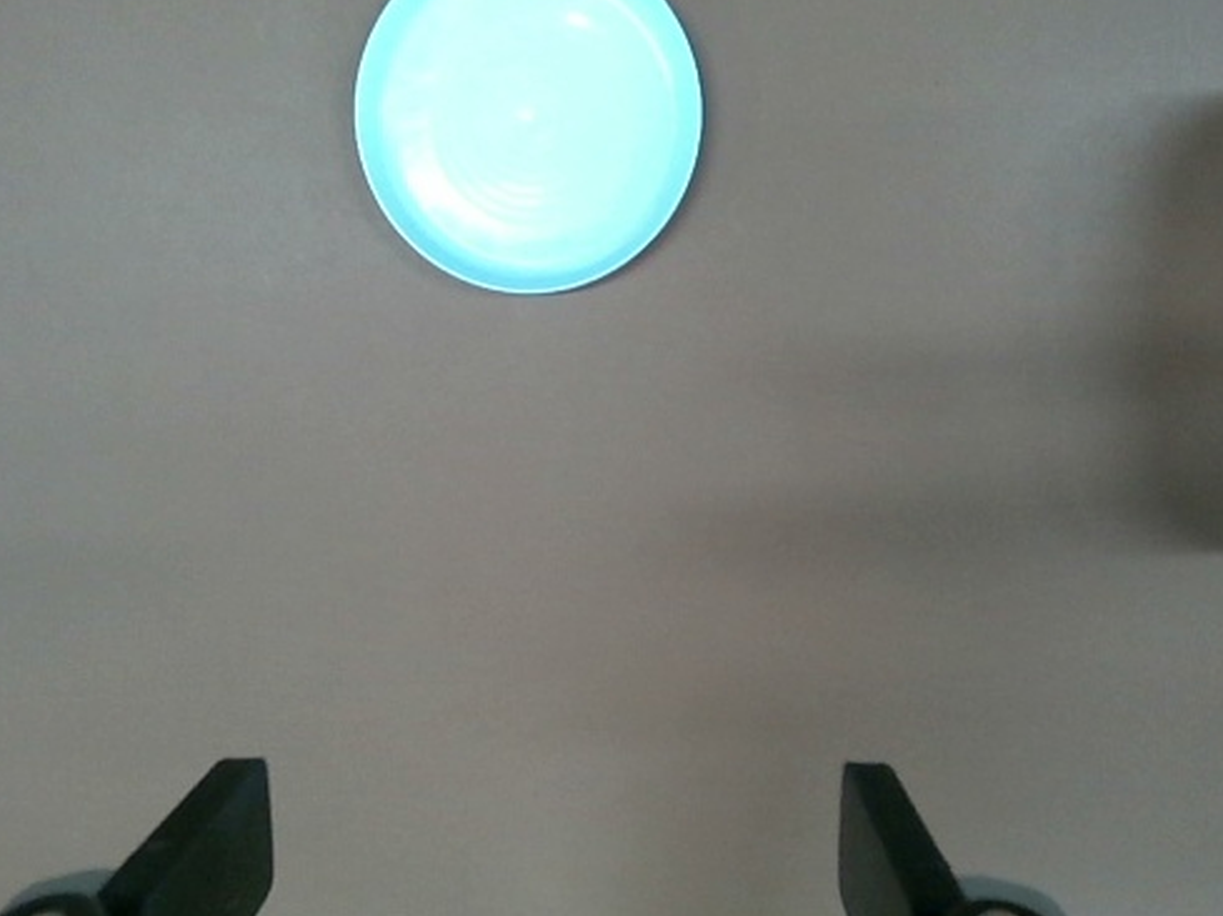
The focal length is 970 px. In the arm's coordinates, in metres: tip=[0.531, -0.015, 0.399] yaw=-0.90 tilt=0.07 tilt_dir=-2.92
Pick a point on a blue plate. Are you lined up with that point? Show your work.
Blue plate: at (526, 103)
Where the gripper would land: (620, 451)
Offset right in the picture ≈ -0.047 m
Offset up in the picture ≈ 0.195 m
Picture right, in the arm's axes = (cos(yaw), sin(yaw)) = (cos(-0.90), sin(-0.90)) = (0.622, -0.783)
Picture up, in the arm's axes = (-sin(yaw), cos(yaw)) = (0.783, 0.622)
Move = offset right × picture right + offset up × picture up = -0.047 × (0.622, -0.783) + 0.195 × (0.783, 0.622) = (0.123, 0.158) m
New position = tip + move = (0.531, -0.015) + (0.123, 0.158) = (0.654, 0.143) m
Length of the move = √(0.123² + 0.158²) = 0.200 m
Lined up (within 0.02 m)? 0.200 ≥ 0.02, so no
